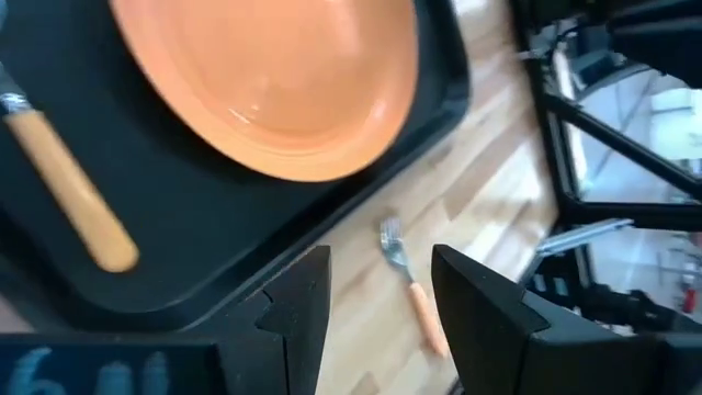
Question: Tell me the distance from the viewpoint to the surface at (569, 151). Give it in m. Format: JSON
Answer: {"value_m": 0.655}

Question: So is the surface at (337, 151) further from the camera than 0.17 m, would you say? Format: JSON
Answer: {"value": true}

Question: The surface at (558, 267) or the surface at (381, 57), which one's closer? Format: JSON
Answer: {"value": "surface at (381, 57)"}

Question: Hey, which is nearer the camera, the surface at (436, 370) or the surface at (273, 158)? Format: JSON
Answer: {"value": "surface at (273, 158)"}

Question: What distance is the surface at (296, 219) from the camera at? Give it in m. Format: JSON
Answer: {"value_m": 0.296}

Question: I need the actual distance from the surface at (558, 267) to the surface at (296, 219), not the on-screen one. Give it in m. Format: JSON
Answer: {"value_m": 0.666}

Question: What is the true 3D distance from the surface at (273, 158) to the surface at (381, 57)? Give it in m. Format: JSON
Answer: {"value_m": 0.152}

